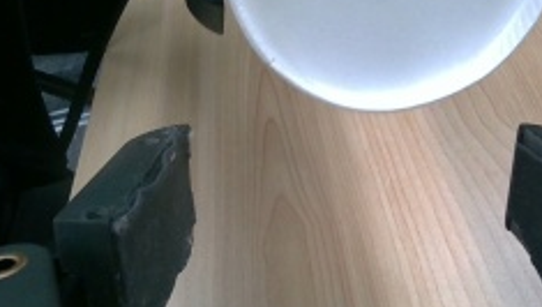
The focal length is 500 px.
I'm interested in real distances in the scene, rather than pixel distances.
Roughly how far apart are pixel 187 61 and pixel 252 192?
0.139m

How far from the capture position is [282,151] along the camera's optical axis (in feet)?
0.960

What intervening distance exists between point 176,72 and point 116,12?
0.100 m

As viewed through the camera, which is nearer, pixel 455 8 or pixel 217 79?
pixel 455 8

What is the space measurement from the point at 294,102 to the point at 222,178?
0.223ft

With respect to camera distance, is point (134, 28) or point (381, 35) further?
point (134, 28)

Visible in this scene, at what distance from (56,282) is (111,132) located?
0.946ft

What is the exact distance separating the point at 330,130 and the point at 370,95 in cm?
19.9

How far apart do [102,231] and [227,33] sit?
0.333 m

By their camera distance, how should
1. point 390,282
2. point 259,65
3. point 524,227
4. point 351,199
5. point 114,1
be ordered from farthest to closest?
point 114,1 > point 259,65 > point 351,199 > point 390,282 > point 524,227

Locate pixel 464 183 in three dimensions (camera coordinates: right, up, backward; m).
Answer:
(0.098, -0.015, -0.248)

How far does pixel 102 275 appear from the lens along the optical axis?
0.068 metres

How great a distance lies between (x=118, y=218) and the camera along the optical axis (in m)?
0.067

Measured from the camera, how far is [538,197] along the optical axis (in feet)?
0.266

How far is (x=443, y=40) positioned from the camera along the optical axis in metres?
0.092

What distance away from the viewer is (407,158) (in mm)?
267

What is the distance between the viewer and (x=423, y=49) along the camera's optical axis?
9.3 cm

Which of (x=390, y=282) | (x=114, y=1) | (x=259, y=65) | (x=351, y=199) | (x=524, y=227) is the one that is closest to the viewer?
(x=524, y=227)

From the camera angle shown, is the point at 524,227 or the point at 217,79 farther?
the point at 217,79

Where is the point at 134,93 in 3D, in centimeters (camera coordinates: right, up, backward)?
(-9.6, 4.3, -36.3)

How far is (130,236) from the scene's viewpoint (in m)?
0.069

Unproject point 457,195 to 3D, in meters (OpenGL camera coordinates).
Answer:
(0.093, -0.021, -0.245)

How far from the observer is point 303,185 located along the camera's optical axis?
0.273 metres
